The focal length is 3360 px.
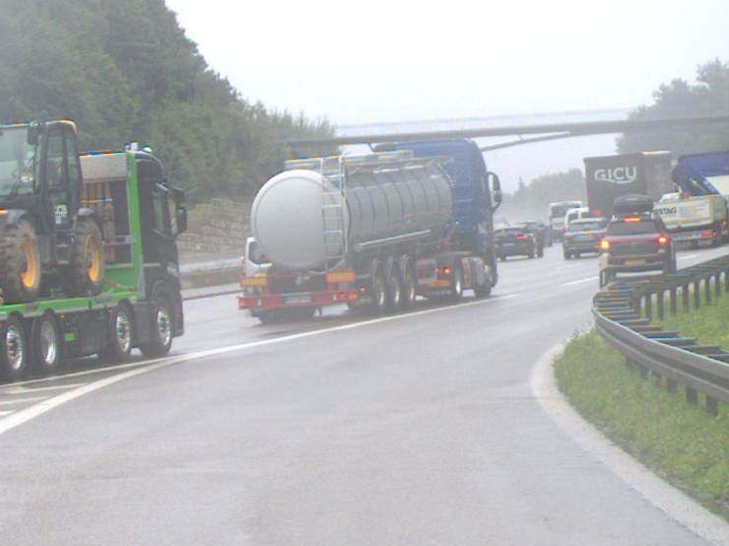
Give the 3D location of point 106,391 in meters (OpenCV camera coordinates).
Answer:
(-2.94, 1.35, 38.39)

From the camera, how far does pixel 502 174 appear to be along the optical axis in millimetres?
77307

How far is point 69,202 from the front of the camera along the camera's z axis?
47.7m

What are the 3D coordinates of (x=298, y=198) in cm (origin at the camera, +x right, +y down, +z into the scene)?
(-129, -146, 6647)

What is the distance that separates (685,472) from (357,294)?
4223 centimetres

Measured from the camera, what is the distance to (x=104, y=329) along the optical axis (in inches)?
1901

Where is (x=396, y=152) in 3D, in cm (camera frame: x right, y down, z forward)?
(68, -251, 7043)

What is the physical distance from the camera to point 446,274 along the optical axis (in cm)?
7393

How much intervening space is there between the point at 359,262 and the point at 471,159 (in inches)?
469

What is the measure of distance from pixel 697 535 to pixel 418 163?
52744mm

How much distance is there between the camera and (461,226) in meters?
73.1

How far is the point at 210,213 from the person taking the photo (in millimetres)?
53211

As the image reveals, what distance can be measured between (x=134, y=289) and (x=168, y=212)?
1.71m

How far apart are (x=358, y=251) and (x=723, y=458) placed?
42.8m

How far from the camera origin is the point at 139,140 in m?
51.1

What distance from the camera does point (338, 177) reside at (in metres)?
66.1

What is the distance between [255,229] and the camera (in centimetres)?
6637
